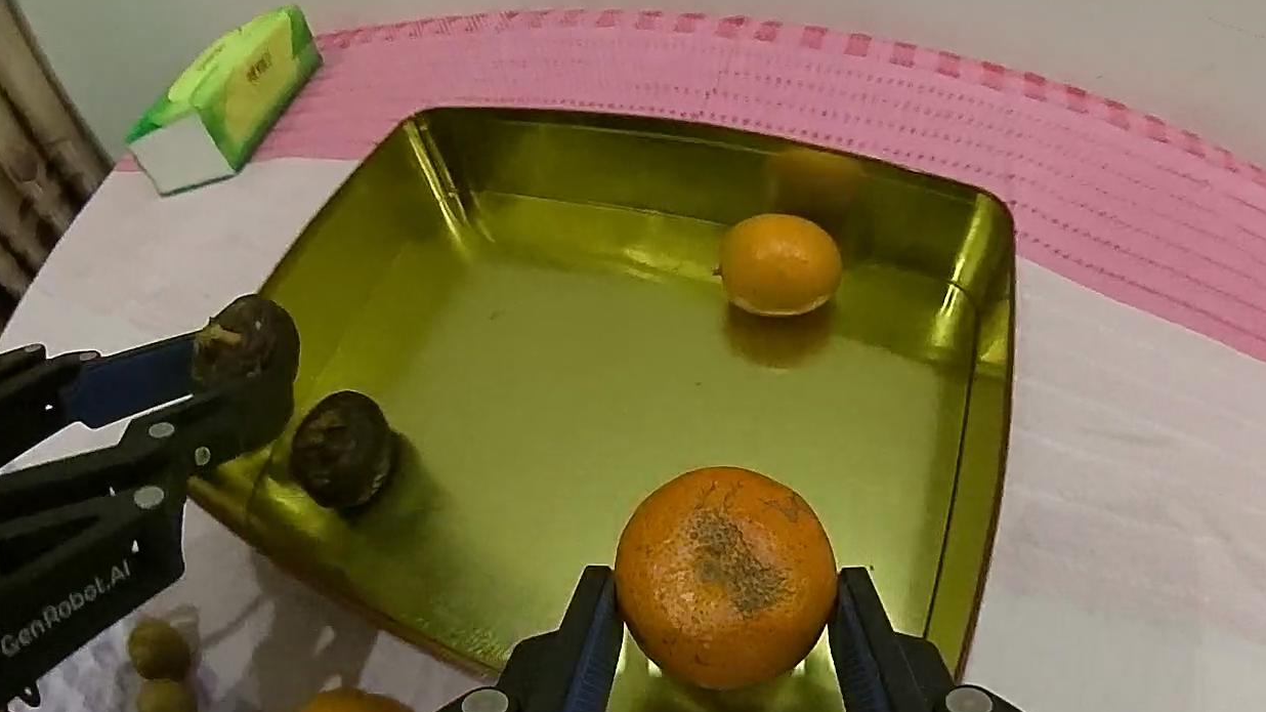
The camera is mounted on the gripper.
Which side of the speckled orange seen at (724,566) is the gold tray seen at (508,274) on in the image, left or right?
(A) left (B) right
A
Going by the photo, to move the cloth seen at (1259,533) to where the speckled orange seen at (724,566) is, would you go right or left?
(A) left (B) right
A
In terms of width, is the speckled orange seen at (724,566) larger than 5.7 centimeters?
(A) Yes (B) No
B
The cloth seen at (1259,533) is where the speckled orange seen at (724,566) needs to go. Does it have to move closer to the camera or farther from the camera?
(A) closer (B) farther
B
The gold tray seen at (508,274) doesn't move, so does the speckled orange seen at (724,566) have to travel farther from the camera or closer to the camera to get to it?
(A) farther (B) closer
A
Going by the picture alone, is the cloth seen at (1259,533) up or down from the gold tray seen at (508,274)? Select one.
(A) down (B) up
A
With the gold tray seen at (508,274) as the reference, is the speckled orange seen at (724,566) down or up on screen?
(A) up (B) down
B
